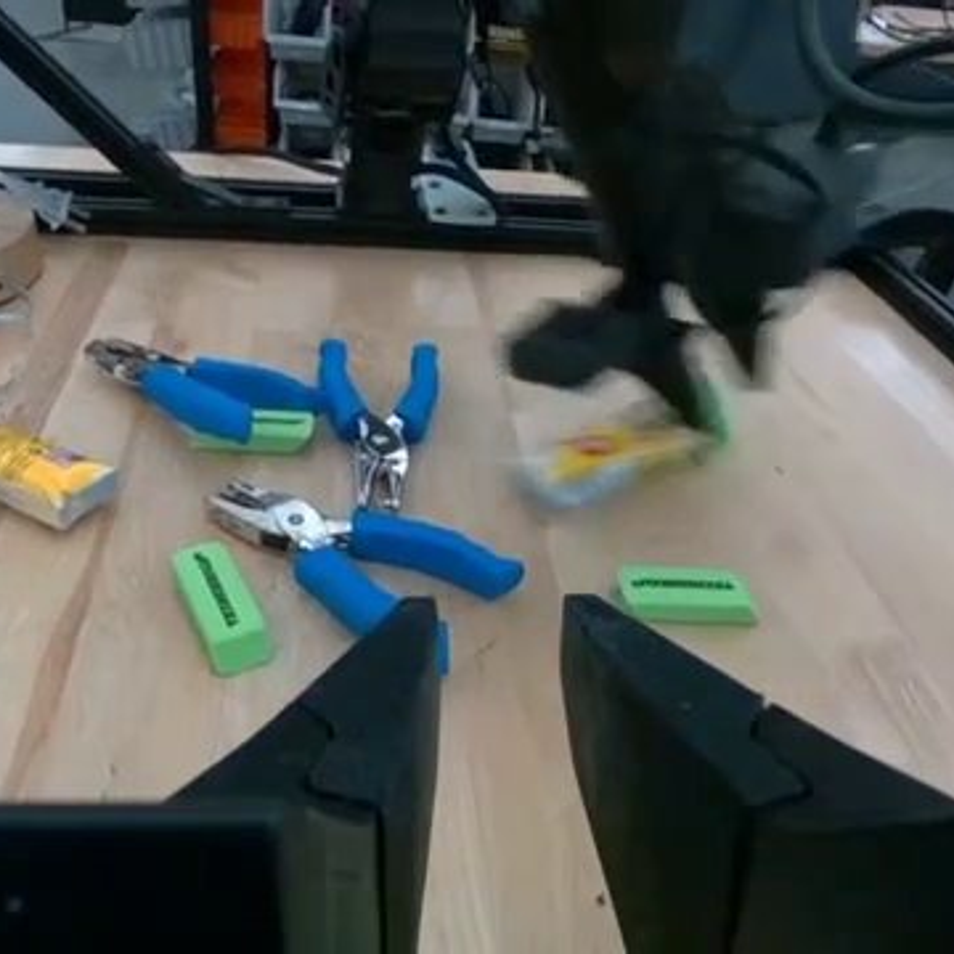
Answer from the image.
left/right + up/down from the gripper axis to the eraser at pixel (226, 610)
left 8.0 cm, then down 9.9 cm

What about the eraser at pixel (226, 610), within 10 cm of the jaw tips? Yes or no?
no

